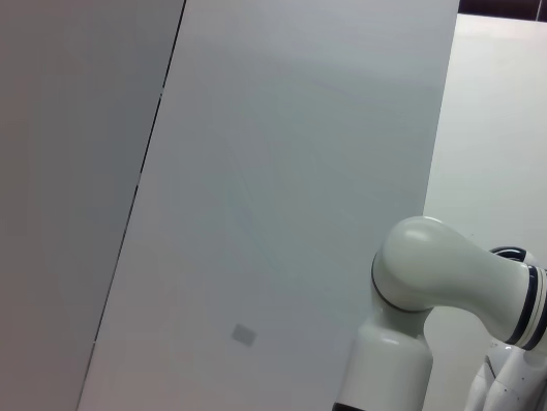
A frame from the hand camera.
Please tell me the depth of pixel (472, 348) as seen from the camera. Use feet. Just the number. 8.5
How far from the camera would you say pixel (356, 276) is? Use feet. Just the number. 2.7
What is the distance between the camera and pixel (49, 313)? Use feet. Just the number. 2.4
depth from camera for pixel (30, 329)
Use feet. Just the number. 2.3
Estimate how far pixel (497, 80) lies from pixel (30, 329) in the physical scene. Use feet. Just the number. 8.9
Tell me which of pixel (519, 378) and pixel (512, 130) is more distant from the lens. pixel (512, 130)
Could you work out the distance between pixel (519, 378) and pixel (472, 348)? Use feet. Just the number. 2.5
